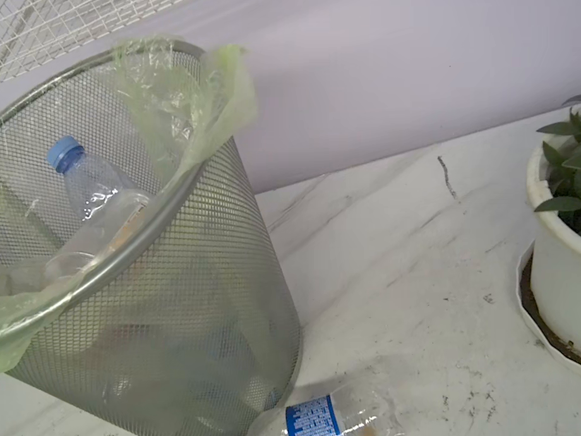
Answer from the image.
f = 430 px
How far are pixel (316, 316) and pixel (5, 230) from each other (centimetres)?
32.2 cm
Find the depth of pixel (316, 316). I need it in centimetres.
47.4 cm
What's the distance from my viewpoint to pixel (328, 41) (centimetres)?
51.4 cm
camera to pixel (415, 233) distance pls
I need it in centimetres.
50.9 cm
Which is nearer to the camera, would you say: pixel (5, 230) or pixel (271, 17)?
pixel (5, 230)
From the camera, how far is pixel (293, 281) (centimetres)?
51.1 cm
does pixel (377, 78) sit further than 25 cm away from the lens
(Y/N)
Y
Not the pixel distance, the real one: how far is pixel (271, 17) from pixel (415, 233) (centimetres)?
27.9 cm
